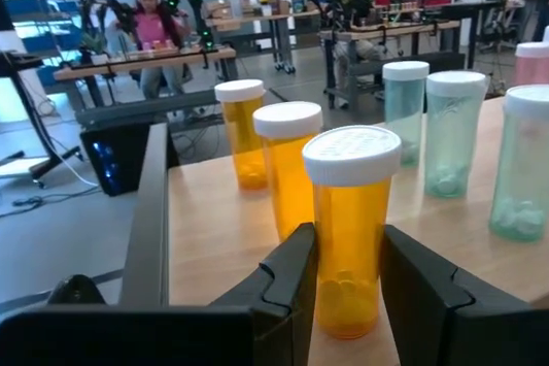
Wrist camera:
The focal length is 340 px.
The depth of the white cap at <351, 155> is 8cm.
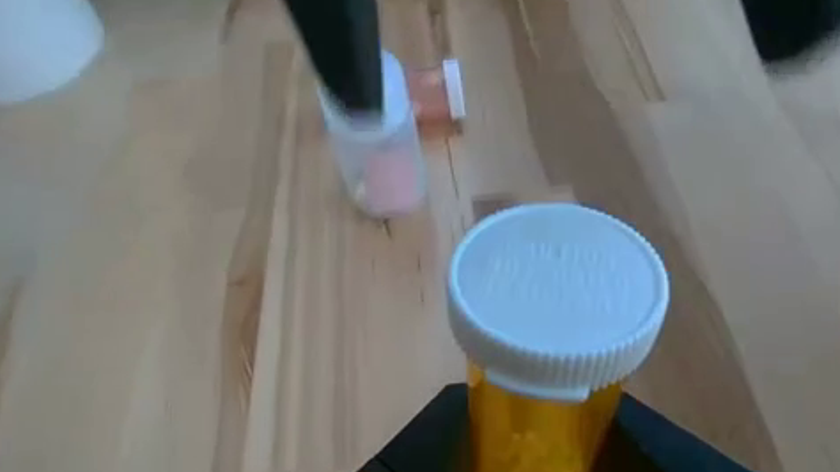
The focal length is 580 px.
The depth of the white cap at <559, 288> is 7cm.
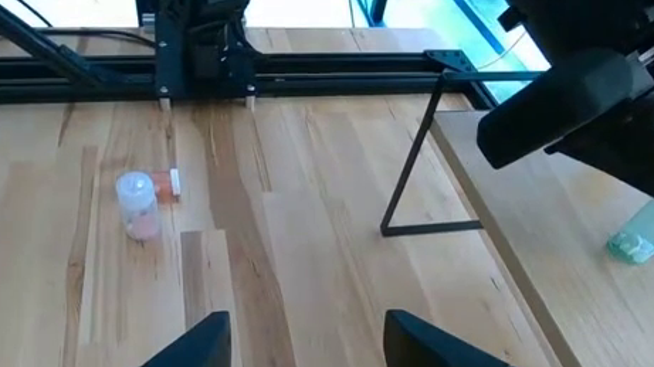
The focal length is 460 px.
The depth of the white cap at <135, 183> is 41cm.
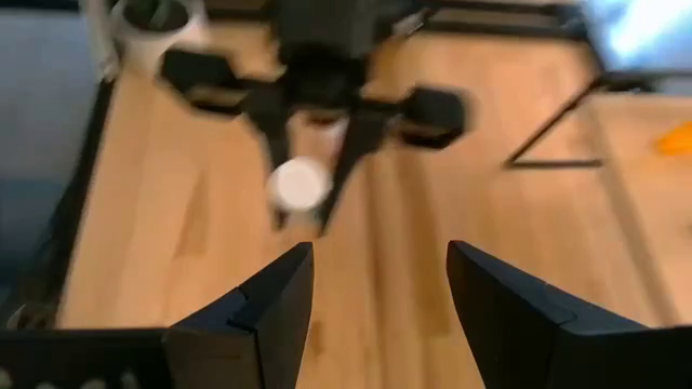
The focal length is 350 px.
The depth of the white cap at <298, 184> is 18cm.
